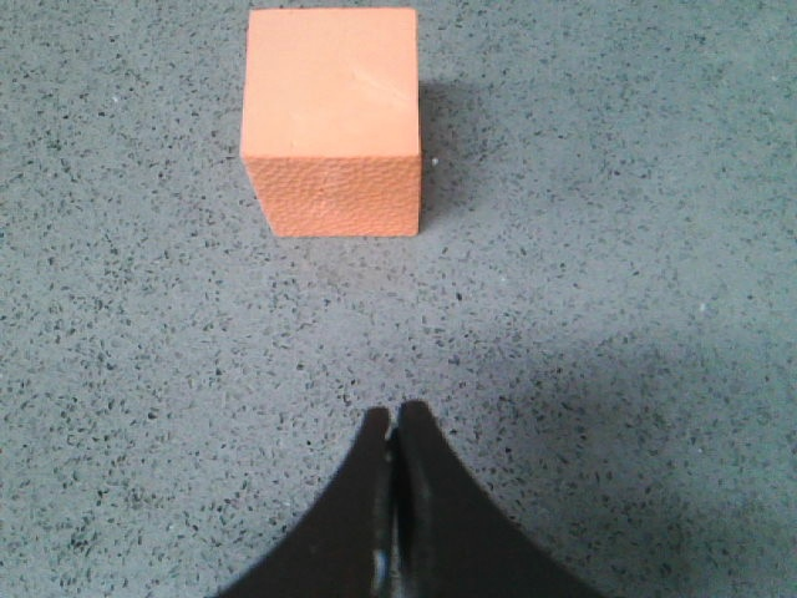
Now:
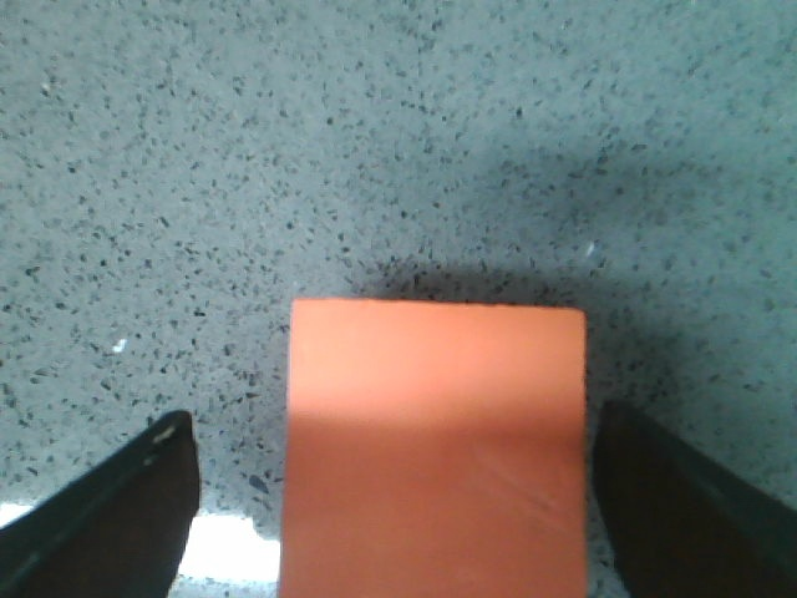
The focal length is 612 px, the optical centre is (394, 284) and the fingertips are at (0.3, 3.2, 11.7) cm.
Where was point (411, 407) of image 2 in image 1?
[317, 53]
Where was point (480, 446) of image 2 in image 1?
[357, 69]
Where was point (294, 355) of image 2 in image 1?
[251, 34]
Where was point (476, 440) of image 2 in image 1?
[355, 66]
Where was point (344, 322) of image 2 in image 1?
[279, 18]
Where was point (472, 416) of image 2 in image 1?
[352, 56]
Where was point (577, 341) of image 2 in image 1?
[411, 22]
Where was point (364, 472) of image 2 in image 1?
[290, 81]
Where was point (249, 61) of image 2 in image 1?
out of view
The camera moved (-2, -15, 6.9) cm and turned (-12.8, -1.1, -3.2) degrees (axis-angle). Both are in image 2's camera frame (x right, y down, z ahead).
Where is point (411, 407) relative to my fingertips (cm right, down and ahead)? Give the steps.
In image 1: (317, 53)
Lens distortion: small
Corrected for the turn = (317, 53) rotated by (12.8, 1.1, 3.2) degrees = (339, -124)
Disparity in y = -124 − 407 = -531 px
Pixels from centre = -124 − 284 = -408 px
Depth = (focal length × move down − pixels from centre × move ahead) / disparity = (612 × (-15) − (-408) × 6.9) / (-531) = (-9180 − (-2815.2)) / (-531) = -6364.8 / (-531) = 12.0 cm
Right of the camera = (x − centre x) × depth / focal length = (411 − 394) × 12.0 / 612 = 0.3 cm
Down from the camera = (y − centre y) × depth / focal length = (407 − 284) × 12.0 / 612 = 2.4 cm
From the fingertips = (right, down, depth) − fingertips = (0.3, 2.4, 12.0) − (0.3, 3.2, 11.7) = (0.0, -0.8, 0.3) cm
Between the fingers? maybe
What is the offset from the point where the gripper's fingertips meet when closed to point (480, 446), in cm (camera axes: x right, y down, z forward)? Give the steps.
In image 1: (357, 69)
Lens distortion: small
Corrected for the turn = (357, 69) rotated by (12.8, 1.1, 3.2) degrees = (383, -102)
Disparity in y = -102 − 446 = -548 px
Pixels from centre = -102 − 284 = -386 px
Depth = (focal length × move down − pixels from centre × move ahead) / disparity = (612 × (-15) − (-386) × 6.9) / (-548) = (-9180 − (-2663.4)) / (-548) = -6516.6 / (-548) = 11.9 cm
Right of the camera = (x − centre x) × depth / focal length = (480 − 394) × 11.9 / 612 = 1.7 cm
Down from the camera = (y − centre y) × depth / focal length = (446 − 284) × 11.9 / 612 = 3.1 cm
From the fingertips = (right, down, depth) − fingertips = (1.7, 3.1, 11.9) − (0.3, 3.2, 11.7) = (1.4, -0.1, 0.2) cm
Between the fingers? yes
